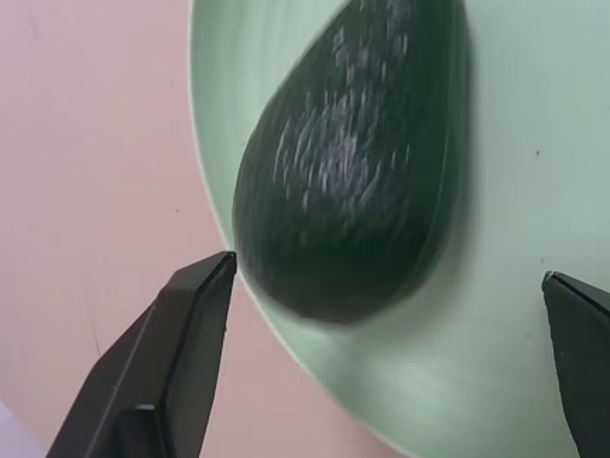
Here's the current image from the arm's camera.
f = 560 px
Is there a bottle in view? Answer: No
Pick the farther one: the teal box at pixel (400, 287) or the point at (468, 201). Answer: Not in this picture
Which is nearer in depth, the point at (374, 110) or the point at (465, 368)? Answer: point at (374, 110)
The dark green avocado at pixel (353, 187) is how far from the camera, in millimetres? Answer: 100
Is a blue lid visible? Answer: No
